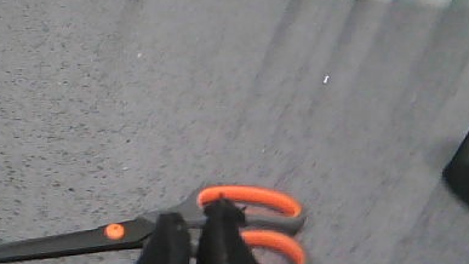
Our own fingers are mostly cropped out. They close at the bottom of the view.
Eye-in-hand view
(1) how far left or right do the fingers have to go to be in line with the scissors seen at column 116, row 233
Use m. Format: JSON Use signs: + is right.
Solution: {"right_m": -0.039}
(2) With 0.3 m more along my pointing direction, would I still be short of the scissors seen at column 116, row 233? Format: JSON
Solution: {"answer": false}
